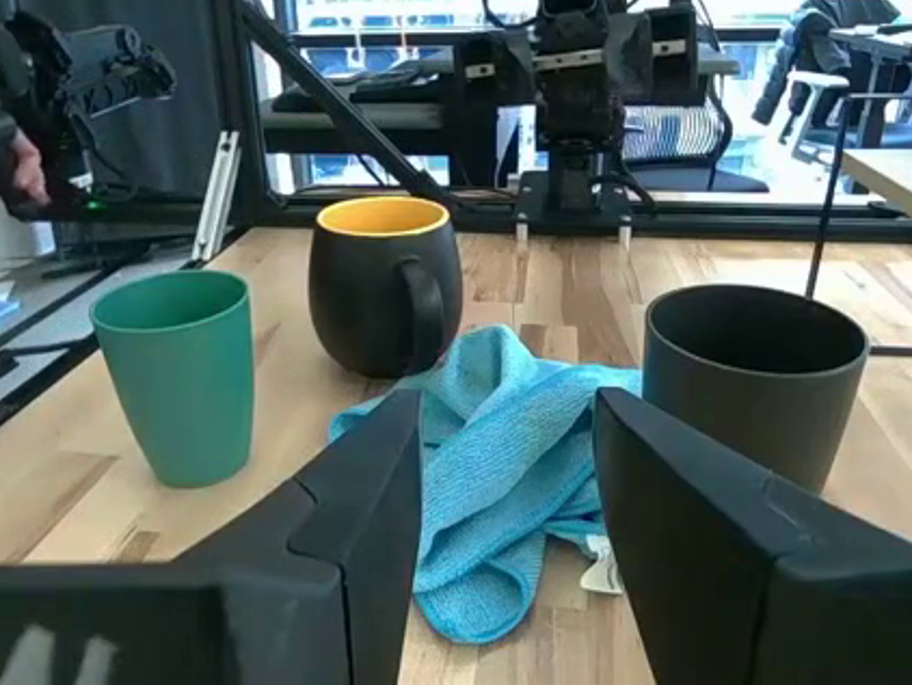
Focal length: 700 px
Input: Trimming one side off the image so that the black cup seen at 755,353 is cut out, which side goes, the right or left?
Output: right
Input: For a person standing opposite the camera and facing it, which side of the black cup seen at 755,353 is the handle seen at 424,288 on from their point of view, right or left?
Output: right
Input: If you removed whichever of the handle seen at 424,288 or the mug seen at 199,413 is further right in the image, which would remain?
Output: the mug
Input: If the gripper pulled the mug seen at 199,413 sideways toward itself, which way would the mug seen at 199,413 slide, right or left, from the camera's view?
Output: right
